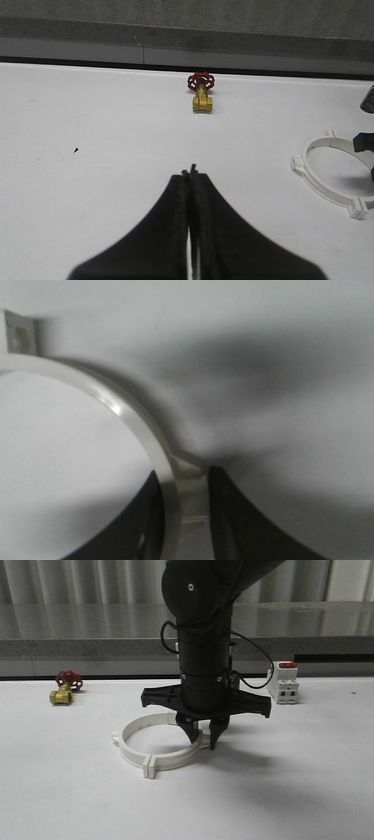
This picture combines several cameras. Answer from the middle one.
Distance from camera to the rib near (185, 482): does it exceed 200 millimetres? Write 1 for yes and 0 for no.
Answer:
0
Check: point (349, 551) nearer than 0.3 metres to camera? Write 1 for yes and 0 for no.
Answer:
1
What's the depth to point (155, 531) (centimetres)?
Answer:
Estimated at 7.3 centimetres.
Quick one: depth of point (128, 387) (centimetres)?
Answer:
Around 12.2 centimetres.
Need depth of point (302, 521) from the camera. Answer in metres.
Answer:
0.131 metres from the camera.
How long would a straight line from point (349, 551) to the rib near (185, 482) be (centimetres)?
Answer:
That's roughly 8.7 centimetres.
